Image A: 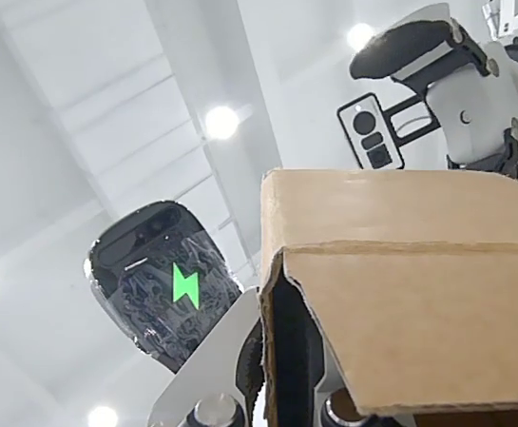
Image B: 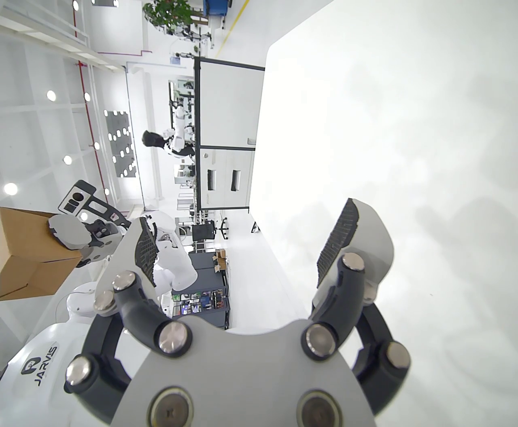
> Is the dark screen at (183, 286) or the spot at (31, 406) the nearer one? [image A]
the dark screen at (183, 286)
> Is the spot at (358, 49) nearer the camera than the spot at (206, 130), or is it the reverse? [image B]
the spot at (358, 49)
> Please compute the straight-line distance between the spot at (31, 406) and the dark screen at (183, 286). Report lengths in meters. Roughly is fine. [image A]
roughly 3.6 m
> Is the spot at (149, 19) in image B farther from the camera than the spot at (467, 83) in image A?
yes
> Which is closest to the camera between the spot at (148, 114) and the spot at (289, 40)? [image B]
the spot at (289, 40)
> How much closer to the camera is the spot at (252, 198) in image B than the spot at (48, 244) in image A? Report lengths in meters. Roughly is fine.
2.5 m
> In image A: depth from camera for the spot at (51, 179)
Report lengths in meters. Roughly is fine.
roughly 3.2 m
